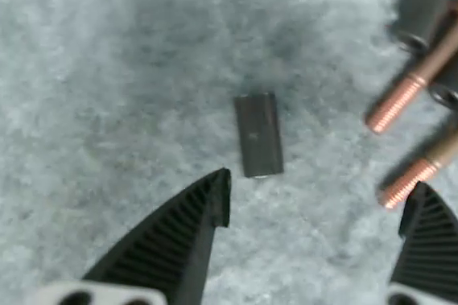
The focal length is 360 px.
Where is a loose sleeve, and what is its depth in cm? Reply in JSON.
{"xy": [259, 134], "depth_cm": 14.5}
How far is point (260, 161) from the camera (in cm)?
14.5
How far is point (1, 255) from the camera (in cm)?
14.8
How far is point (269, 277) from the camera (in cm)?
15.3
